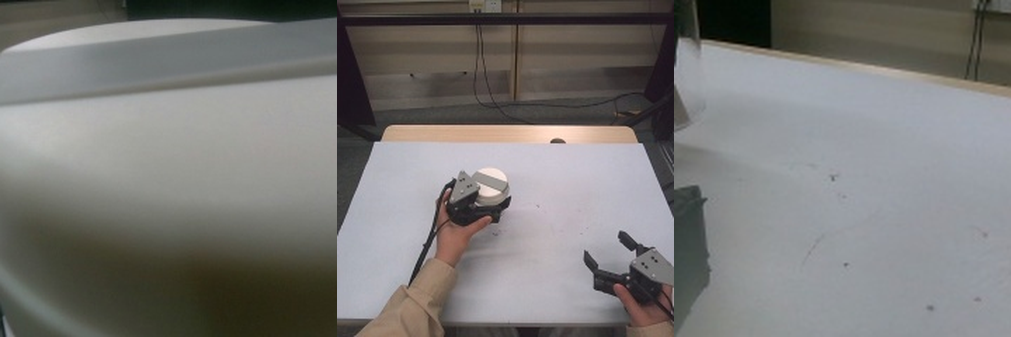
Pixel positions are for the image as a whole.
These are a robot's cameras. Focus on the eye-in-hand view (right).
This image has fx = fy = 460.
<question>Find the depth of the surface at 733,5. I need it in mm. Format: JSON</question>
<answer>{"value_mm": 1331}</answer>
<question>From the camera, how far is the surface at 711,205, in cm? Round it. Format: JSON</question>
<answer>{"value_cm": 27}</answer>
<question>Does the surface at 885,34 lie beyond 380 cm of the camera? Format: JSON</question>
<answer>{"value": false}</answer>
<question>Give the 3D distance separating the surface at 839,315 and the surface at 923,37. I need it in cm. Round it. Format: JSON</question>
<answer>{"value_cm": 147}</answer>
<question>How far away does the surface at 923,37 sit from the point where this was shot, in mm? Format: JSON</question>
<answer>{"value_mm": 1540}</answer>
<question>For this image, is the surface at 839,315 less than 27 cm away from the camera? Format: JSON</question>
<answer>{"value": true}</answer>
